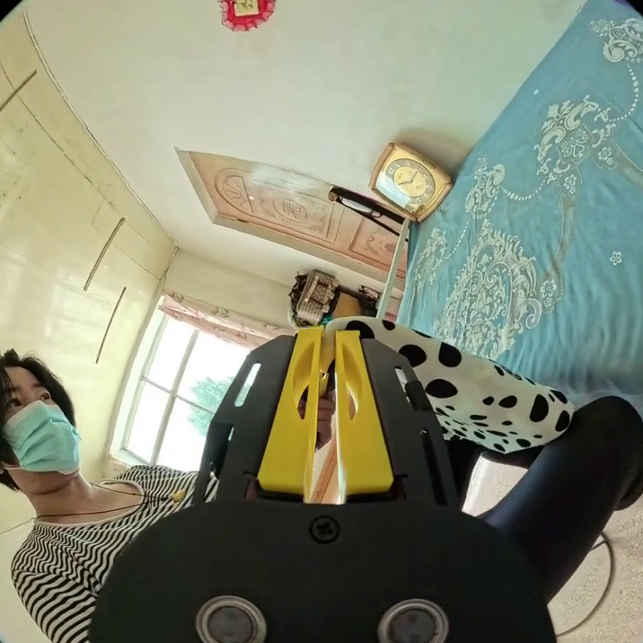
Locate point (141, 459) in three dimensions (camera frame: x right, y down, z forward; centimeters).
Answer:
(-328.6, 243.5, 344.4)

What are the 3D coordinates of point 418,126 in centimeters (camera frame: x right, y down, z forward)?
(47.2, -96.9, 97.7)

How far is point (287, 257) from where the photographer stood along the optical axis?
2.98 m

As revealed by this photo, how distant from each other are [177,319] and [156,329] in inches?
25.80

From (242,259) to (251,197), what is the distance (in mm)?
1350

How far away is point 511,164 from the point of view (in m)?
0.62

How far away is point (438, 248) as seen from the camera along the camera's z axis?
1102 mm

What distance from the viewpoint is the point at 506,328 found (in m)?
0.51

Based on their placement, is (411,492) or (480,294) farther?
(480,294)

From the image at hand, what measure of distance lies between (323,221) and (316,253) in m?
0.53

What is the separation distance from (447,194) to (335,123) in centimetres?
71.8

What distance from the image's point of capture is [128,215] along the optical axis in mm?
2516

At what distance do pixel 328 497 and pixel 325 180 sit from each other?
12.637ft

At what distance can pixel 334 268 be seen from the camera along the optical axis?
2.85 m

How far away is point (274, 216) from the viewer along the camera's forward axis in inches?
95.69

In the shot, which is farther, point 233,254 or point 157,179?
point 233,254

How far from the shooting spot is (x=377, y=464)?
6.1 cm

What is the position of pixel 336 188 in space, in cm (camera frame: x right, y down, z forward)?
(10.4, -96.6, 168.9)

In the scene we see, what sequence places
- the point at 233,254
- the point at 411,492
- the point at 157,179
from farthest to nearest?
the point at 233,254 > the point at 157,179 > the point at 411,492

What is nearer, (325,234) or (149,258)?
(325,234)

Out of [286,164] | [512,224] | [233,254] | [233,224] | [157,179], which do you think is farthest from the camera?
[233,254]

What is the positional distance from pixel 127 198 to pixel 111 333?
6.171ft

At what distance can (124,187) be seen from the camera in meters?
2.23
